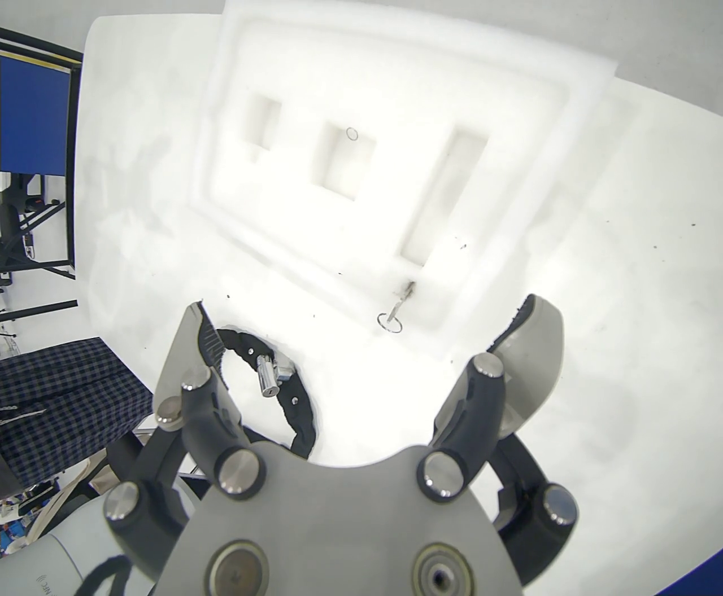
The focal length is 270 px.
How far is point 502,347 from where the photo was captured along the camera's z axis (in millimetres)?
85

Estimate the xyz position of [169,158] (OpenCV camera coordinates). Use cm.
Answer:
(-24.2, -17.0, 35.2)

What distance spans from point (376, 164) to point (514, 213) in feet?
0.34

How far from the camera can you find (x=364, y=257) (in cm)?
21.8

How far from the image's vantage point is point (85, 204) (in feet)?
1.65

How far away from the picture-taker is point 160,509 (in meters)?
0.06

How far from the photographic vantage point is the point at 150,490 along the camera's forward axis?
0.220ft

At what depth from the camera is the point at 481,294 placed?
177 millimetres

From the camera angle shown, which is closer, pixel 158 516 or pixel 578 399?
pixel 158 516

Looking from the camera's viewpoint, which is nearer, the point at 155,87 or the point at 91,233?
the point at 155,87

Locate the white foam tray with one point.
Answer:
(395, 57)

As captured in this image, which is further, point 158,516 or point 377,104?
point 377,104

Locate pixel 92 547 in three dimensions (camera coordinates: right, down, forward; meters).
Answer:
(-0.374, 0.382, 0.338)

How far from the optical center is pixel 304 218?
0.24m

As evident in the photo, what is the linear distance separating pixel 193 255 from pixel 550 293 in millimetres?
404

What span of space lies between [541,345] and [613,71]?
16.5cm

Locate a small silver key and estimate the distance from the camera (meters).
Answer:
[394,312], 0.210 meters

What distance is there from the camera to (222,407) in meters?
0.08

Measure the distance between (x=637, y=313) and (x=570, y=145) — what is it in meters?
0.12
